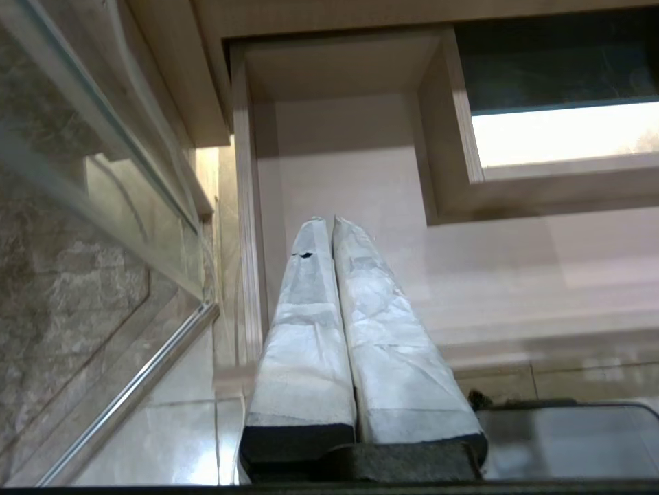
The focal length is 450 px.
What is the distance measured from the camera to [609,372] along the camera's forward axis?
0.857 m

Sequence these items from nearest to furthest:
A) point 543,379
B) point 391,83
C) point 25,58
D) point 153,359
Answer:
point 25,58 < point 391,83 < point 153,359 < point 543,379

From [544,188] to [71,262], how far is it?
779 millimetres

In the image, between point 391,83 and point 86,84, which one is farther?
point 391,83

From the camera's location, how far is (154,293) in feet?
2.580

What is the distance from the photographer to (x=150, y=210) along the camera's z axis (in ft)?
1.756

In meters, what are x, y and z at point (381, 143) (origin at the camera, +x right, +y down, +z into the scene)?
(0.072, -0.148, 0.649)

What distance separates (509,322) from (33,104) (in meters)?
0.574

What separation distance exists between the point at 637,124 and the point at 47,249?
100.7 cm

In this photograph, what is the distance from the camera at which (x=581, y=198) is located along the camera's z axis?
2.076ft

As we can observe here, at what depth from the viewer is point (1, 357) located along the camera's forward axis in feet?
2.389

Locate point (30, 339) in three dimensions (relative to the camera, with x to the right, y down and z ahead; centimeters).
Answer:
(-52.9, 16.4, 74.1)

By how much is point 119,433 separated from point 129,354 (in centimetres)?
13.3

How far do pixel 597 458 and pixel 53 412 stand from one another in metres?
0.813

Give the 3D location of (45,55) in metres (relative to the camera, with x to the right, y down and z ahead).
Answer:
(-0.209, -0.142, 0.312)

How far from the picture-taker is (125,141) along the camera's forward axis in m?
0.464

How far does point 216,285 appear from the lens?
80.4 cm

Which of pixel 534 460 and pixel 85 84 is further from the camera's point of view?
pixel 534 460

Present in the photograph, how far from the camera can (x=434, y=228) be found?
2.056ft

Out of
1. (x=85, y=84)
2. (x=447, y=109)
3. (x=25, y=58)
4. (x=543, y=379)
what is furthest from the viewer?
(x=543, y=379)

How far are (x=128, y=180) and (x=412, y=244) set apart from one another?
36.9 centimetres

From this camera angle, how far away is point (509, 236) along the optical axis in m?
0.636

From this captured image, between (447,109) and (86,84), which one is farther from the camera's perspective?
(447,109)
